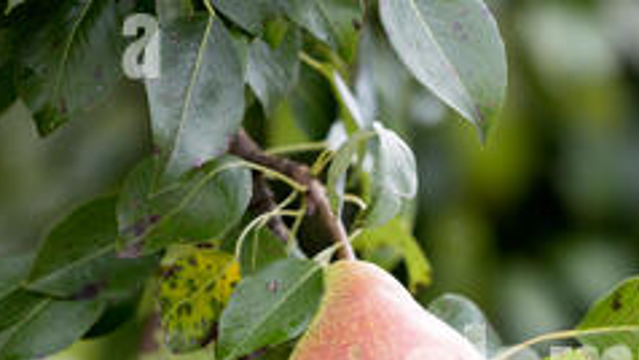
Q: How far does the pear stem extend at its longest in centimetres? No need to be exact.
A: approx. 6 cm
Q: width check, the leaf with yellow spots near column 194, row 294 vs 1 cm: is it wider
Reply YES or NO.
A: YES
